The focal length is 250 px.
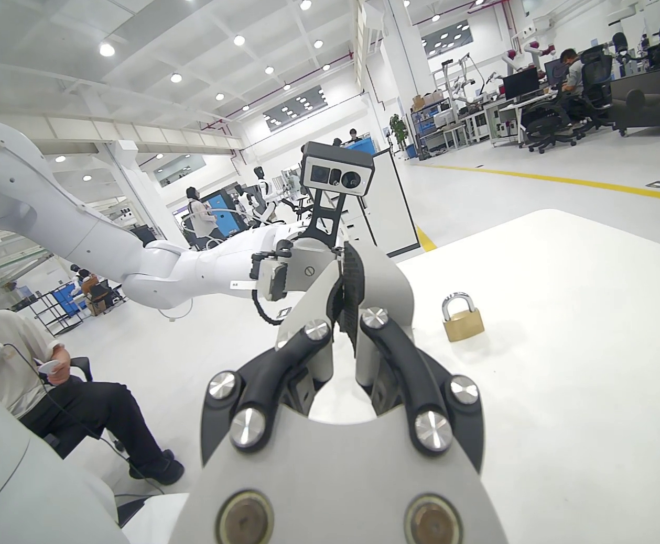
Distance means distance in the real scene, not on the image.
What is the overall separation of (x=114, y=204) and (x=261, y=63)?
4621 millimetres

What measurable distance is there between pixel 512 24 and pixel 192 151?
26.182ft

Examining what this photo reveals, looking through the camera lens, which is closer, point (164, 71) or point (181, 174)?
point (164, 71)

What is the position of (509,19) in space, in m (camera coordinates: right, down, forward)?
(4.048, -5.675, 4.852)

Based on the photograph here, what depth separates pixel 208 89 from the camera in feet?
16.061

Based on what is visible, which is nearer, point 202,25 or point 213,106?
point 202,25

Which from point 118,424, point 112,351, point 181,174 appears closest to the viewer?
point 118,424

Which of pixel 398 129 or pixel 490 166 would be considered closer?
pixel 490 166

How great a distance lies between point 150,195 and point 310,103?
4.231m

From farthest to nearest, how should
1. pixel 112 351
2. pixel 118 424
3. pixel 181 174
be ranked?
pixel 181 174 > pixel 112 351 > pixel 118 424

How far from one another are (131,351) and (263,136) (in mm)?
5509

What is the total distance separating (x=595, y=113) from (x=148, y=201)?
7.139 metres

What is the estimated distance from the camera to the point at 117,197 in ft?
18.417

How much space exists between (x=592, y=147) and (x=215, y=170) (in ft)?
22.604

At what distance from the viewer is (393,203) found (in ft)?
6.596

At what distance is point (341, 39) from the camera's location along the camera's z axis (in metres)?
4.882

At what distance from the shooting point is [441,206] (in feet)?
9.717

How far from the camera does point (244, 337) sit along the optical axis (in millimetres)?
2234

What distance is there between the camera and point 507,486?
0.172 m

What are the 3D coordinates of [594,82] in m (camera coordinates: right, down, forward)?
(3.411, -2.426, 2.743)

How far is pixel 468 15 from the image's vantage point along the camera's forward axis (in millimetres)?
4884

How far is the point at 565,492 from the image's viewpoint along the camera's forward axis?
152 mm

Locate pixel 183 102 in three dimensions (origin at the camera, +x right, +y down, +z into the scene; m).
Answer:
(-3.093, -3.594, 4.960)
